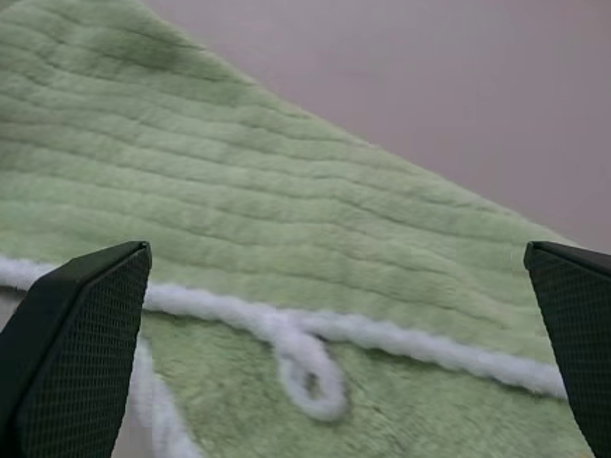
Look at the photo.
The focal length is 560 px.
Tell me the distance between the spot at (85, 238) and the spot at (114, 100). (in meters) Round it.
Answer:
0.07 meters
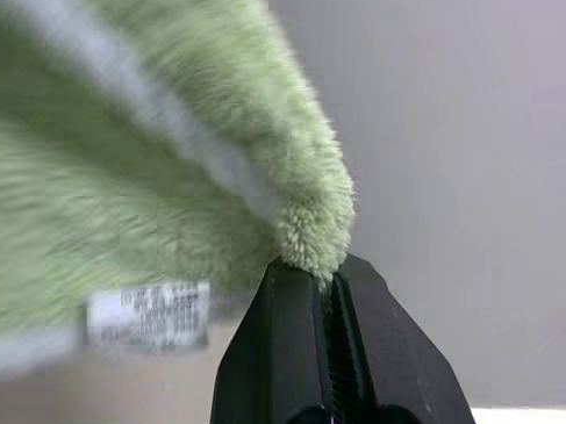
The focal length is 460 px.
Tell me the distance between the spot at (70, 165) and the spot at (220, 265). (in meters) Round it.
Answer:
0.04 meters
